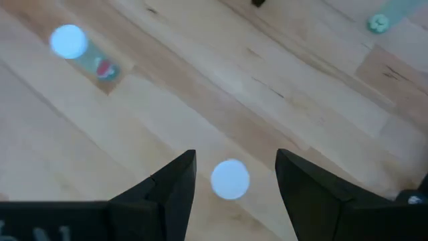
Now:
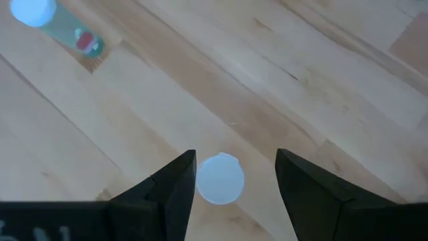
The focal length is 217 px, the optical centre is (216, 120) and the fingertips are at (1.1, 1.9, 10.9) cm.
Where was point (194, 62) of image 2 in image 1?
[197, 83]
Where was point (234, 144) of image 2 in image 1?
[231, 151]
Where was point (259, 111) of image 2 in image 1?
[252, 124]
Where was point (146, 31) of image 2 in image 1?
[155, 58]
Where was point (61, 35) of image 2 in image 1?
[86, 64]
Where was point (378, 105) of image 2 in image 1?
[349, 118]
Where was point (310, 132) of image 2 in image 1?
[296, 140]
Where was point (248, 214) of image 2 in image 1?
[249, 213]
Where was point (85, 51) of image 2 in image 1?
[102, 76]
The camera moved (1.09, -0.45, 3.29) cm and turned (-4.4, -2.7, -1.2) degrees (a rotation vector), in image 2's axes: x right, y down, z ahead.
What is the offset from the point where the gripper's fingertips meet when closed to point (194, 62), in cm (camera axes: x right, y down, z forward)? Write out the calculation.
Same point in image 1: (197, 83)
Lens distortion: small
Corrected for the turn = (197, 83) rotated by (4.4, 2.7, 1.2) degrees = (208, 65)
Parallax in x = 208 - 194 = 14 px
Pixels from centre = 208 - 216 = -8 px
Depth = (focal length * move right - pixels from centre * move ahead) / parallax = (217 * 1.09 - (-8) * 3.29) / 14 = (236.53 - (-26.32)) / 14 = 262.85 / 14 = 18.8 cm
Right of the camera = (x - centre x) * depth / focal length = (194 - 216) * 18.8 / 217 = -1.9 cm
Down from the camera = (y - centre y) * depth / focal length = (62 - 120) * 18.8 / 217 = -5.0 cm
From the fingertips = (right, down, depth) - fingertips = (-1.9, -5.0, 18.8) - (1.1, 1.9, 10.9) = (-3.0, -6.9, 7.9) cm
Would the fingertips close on that exact spot? no
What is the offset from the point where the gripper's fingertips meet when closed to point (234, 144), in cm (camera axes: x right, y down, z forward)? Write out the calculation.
Same point in image 1: (231, 151)
Lens distortion: small
Corrected for the turn = (231, 151) rotated by (4.4, 2.7, 1.2) degrees = (241, 135)
Parallax in y = 135 - 144 = -9 px, too small to triangulate
Depth by eye: about 18.2 cm
Right of the camera = (x - centre x) * depth / focal length = (234 - 216) * 18.2 / 217 = 1.5 cm
Down from the camera = (y - centre y) * depth / focal length = (144 - 120) * 18.2 / 217 = 2.0 cm
From the fingertips = (right, down, depth) - fingertips = (1.5, 2.0, 18.2) - (1.1, 1.9, 10.9) = (0.4, 0.1, 7.3) cm
Would the fingertips close on that exact spot? no
